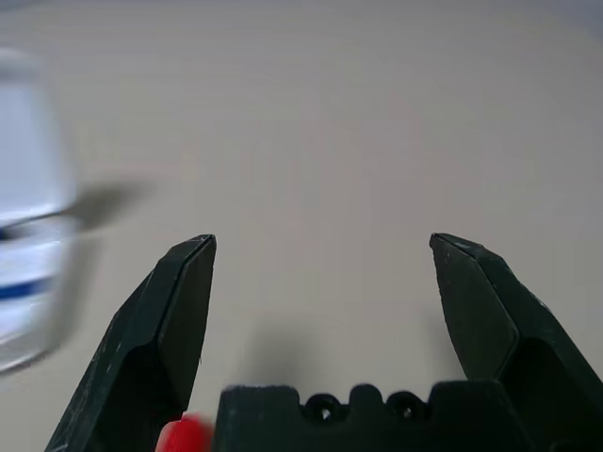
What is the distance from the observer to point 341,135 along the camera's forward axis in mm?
291

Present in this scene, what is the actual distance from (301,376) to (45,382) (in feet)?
0.334

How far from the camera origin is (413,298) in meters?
0.172

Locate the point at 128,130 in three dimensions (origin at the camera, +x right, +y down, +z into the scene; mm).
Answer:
(-132, -75, 288)

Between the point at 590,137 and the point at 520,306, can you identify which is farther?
the point at 590,137

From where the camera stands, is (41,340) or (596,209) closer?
(41,340)

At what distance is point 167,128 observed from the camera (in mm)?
291

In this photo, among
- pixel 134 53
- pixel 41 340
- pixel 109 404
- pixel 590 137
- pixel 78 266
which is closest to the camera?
pixel 109 404

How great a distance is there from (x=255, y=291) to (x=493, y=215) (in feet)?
0.494

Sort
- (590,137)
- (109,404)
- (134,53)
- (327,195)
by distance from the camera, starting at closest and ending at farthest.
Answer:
1. (109,404)
2. (327,195)
3. (590,137)
4. (134,53)

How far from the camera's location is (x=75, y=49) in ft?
1.350

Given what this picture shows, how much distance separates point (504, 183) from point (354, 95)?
15.6 cm

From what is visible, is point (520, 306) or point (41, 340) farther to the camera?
point (41, 340)

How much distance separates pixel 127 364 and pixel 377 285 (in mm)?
132

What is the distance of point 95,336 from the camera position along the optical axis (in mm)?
161

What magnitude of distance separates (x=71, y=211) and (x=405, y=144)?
235 millimetres

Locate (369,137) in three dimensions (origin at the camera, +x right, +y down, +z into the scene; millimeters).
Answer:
(57, -69, 290)

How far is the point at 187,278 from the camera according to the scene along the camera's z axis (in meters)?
0.090

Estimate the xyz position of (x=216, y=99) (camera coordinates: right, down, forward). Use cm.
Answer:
(-7.2, -11.3, 32.8)

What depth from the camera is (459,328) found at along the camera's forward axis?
0.100m

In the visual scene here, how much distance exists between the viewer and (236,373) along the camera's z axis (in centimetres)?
14.6

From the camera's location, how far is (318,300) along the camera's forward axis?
17.4 cm

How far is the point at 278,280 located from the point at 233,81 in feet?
0.800
